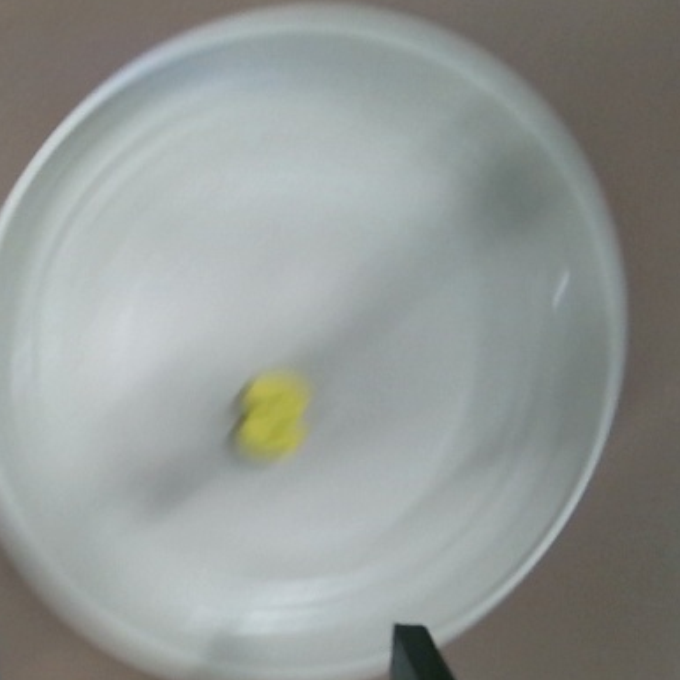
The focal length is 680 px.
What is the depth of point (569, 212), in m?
0.208
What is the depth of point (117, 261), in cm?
19.9
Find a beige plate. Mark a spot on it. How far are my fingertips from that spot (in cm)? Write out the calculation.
Where the fingertips would meet: at (199, 640), depth ~ 16.4 cm
Beige plate: at (206, 233), depth ~ 20.4 cm
Ahead = object depth - fingertip depth = 20.4 - 16.4 = 4.0 cm
Right of the fingertips ~ 0.0 cm
Down from the fingertips ~ -10.7 cm
Total distance = sqrt(ahead**2 + right**2 + down**2) = sqrt(4.0**2 + 0.0**2 + (-10.7)**2) = 11.4 cm
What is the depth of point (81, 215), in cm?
19.1
